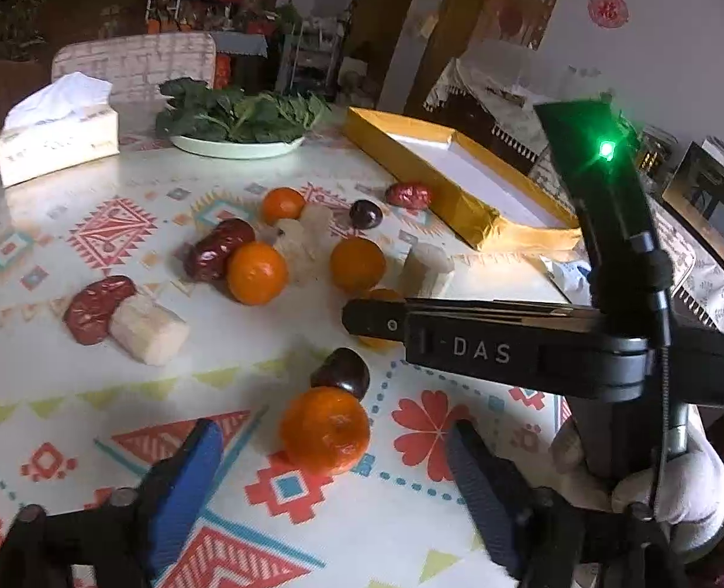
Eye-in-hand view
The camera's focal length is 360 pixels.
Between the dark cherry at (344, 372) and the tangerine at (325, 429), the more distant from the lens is the dark cherry.
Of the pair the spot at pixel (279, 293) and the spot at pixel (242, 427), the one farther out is the spot at pixel (279, 293).
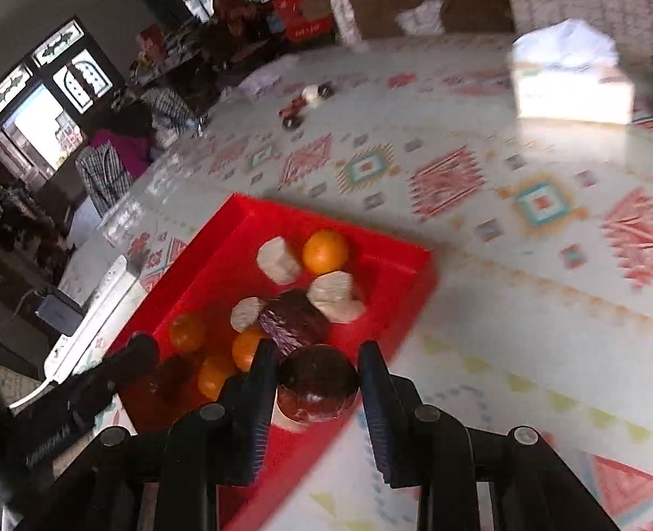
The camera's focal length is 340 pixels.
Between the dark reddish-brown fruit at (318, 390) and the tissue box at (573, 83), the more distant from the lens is the tissue box.
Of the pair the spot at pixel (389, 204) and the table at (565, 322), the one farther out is the spot at pixel (389, 204).
